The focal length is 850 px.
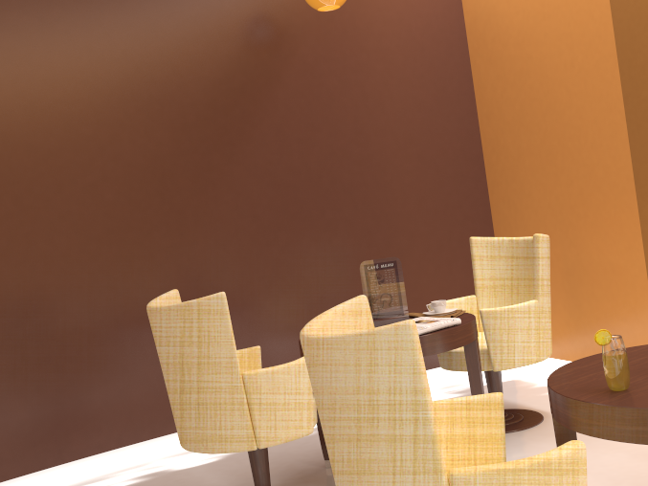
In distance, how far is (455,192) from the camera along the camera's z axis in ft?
19.8

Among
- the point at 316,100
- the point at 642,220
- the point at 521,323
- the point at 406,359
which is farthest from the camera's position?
the point at 316,100

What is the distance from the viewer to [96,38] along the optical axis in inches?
197

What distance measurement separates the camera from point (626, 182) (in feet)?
15.7

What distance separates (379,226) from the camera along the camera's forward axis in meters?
5.80

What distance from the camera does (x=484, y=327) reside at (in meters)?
4.33

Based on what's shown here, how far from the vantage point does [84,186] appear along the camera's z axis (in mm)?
4925

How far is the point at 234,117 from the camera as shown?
539 centimetres

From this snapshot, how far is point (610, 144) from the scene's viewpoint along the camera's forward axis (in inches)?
191

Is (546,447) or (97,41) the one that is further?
(97,41)

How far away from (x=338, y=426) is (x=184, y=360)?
165cm

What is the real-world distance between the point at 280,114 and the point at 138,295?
1.48m

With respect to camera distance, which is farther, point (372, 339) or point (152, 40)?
point (152, 40)

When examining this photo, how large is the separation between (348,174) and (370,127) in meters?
0.37

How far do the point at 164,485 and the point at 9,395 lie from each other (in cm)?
99

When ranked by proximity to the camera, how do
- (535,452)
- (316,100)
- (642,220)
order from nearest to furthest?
(535,452) → (642,220) → (316,100)

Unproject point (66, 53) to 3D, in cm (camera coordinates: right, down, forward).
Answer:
(-148, -109, 490)

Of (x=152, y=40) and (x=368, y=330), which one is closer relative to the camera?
(x=368, y=330)

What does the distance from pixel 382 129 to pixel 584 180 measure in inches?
56.6

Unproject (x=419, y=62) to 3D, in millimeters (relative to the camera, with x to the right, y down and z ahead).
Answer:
(676, -1274, 5949)

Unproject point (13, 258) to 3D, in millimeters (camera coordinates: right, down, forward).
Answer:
(-1691, 85, 4687)

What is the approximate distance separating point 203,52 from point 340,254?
1584 mm

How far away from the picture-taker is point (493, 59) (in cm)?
583
